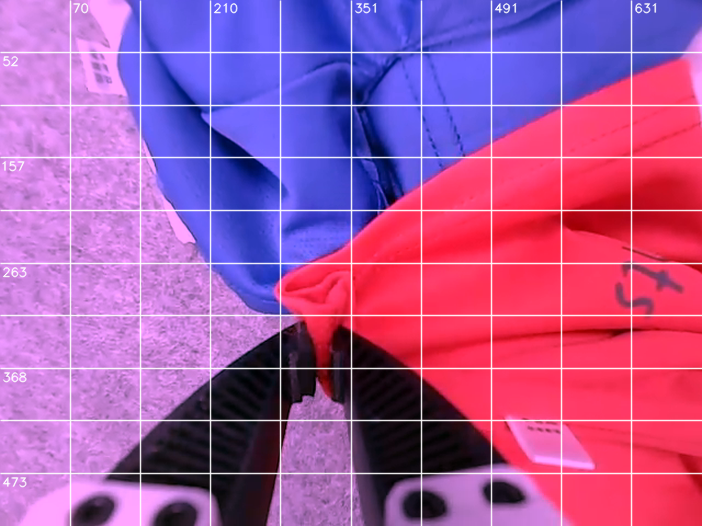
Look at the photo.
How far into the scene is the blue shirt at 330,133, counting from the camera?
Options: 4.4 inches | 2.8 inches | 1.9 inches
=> 4.4 inches
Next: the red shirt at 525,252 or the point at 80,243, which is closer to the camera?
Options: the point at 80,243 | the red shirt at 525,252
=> the red shirt at 525,252
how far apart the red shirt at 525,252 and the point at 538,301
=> 0.6 inches.
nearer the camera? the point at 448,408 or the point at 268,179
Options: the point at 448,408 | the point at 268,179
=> the point at 448,408
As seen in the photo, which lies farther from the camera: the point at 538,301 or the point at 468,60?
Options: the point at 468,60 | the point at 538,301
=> the point at 538,301
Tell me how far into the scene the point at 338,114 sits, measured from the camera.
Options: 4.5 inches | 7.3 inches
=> 4.5 inches
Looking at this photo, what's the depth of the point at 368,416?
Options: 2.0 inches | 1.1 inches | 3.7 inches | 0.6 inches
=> 3.7 inches
